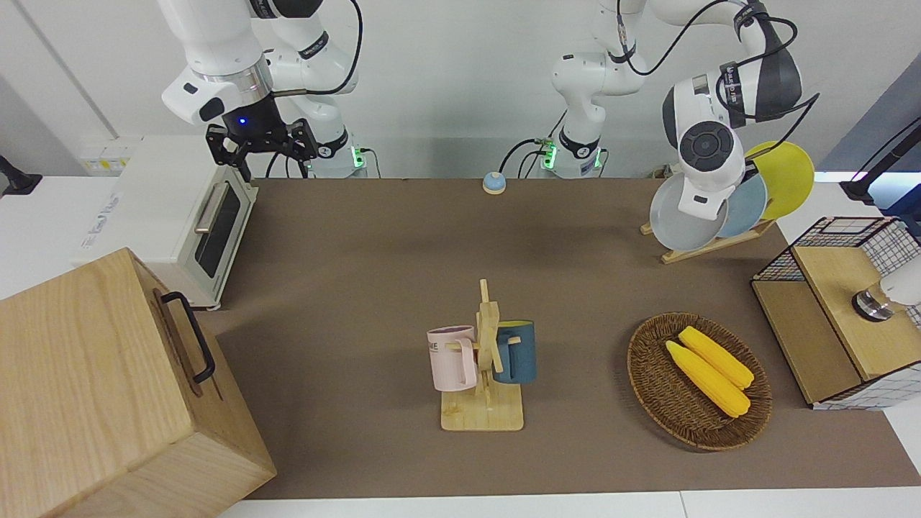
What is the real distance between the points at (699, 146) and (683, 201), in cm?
16.8
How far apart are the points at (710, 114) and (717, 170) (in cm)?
8.3
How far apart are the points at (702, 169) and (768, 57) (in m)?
0.18
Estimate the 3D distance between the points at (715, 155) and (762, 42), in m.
0.19
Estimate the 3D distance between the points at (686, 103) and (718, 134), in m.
0.08
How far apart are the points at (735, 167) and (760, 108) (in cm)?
9.0
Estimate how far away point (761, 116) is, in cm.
66.2
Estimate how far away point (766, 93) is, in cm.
63.4
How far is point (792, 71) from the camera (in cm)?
62.1
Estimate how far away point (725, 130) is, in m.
0.63
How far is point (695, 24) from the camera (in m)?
0.77
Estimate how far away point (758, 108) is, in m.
0.65
